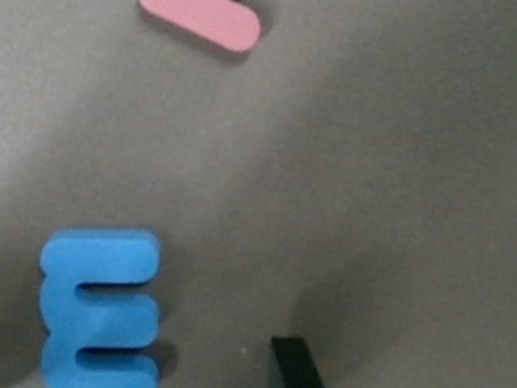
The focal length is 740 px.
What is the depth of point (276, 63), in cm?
15.1
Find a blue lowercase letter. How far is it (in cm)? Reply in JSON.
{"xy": [101, 320], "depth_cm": 15.1}
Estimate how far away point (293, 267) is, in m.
0.156
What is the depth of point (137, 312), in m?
0.151
